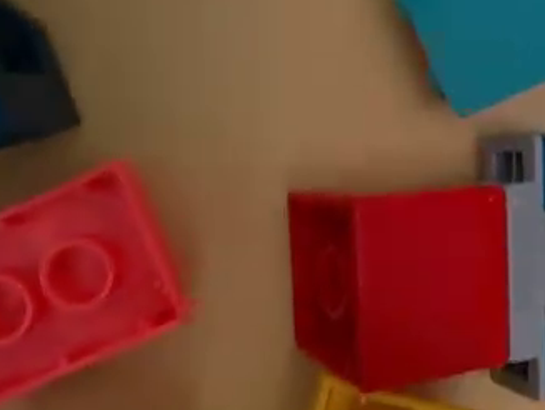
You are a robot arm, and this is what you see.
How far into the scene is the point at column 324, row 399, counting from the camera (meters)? About 0.113 m
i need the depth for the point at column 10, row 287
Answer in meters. About 0.127 m
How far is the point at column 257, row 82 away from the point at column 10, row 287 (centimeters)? About 6.0 cm
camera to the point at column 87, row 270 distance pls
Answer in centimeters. About 12.5 cm
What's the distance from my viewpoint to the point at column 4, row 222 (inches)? About 4.9 in
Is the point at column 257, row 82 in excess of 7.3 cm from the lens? Yes
